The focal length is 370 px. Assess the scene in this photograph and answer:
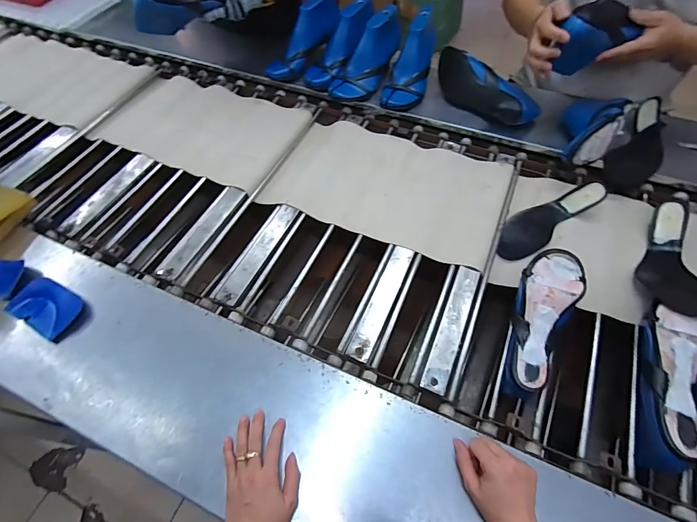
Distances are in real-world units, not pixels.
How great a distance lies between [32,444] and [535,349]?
4.899ft

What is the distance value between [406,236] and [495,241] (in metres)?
0.18

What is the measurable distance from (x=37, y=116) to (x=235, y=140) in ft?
1.93

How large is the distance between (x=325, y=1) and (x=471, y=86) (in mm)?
462

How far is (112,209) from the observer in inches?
32.47

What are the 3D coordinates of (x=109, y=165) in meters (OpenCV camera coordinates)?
(-0.584, -0.235, 0.889)

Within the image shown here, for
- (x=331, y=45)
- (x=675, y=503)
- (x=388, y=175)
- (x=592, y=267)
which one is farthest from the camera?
(x=331, y=45)

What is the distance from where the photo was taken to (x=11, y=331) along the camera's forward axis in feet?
2.04

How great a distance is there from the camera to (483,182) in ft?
2.73

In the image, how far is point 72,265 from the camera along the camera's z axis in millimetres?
691

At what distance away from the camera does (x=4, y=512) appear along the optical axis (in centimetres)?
111.4

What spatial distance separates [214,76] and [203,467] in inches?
39.87

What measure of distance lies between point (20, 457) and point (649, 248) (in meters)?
1.79

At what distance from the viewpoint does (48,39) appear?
1.22m

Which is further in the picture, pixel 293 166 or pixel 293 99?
pixel 293 99

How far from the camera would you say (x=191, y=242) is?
2.497 ft

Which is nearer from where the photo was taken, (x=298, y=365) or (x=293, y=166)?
(x=298, y=365)

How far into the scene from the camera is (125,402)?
0.57 metres

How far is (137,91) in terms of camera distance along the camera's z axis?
3.496ft

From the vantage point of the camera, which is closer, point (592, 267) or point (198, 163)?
point (592, 267)

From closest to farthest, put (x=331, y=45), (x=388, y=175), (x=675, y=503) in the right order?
(x=675, y=503)
(x=388, y=175)
(x=331, y=45)

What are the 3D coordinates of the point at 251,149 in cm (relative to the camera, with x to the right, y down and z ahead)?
(-23.9, -27.5, 90.8)

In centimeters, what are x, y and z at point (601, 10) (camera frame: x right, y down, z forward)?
(47.6, -47.3, 70.7)
